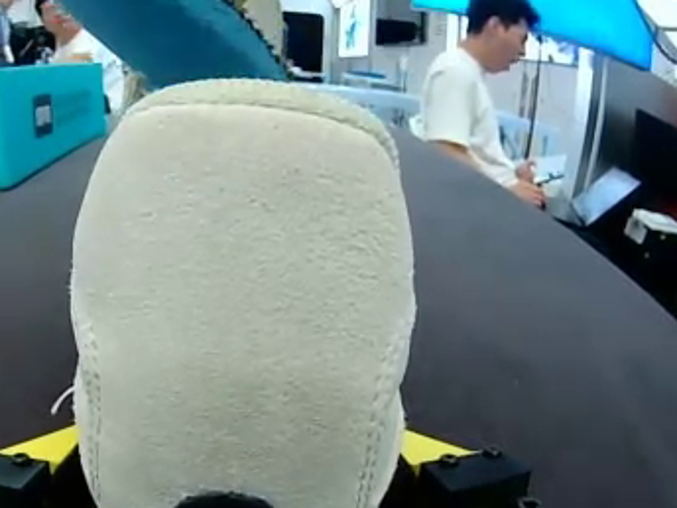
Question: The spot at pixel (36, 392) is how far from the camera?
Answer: Approx. 13 cm.

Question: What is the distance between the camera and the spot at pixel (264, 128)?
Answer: Approx. 6 cm.

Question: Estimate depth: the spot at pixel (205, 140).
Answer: Approx. 6 cm.

